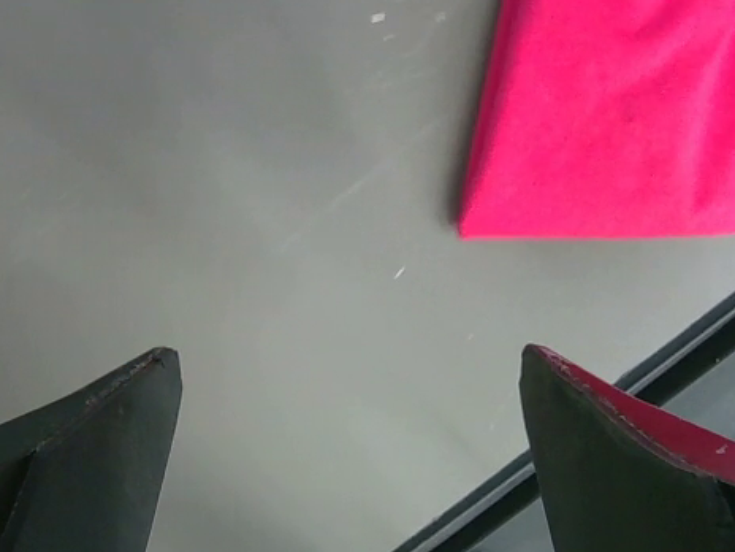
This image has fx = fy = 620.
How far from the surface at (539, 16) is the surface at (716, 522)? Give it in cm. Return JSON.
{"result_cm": 16.6}
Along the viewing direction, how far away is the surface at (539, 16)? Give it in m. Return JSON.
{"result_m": 0.194}
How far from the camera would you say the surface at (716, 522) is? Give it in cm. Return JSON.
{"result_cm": 7.0}
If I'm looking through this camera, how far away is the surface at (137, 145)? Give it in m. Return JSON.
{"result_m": 0.185}
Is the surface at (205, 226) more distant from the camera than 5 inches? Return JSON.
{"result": true}
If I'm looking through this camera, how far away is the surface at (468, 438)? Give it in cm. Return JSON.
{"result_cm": 30.4}
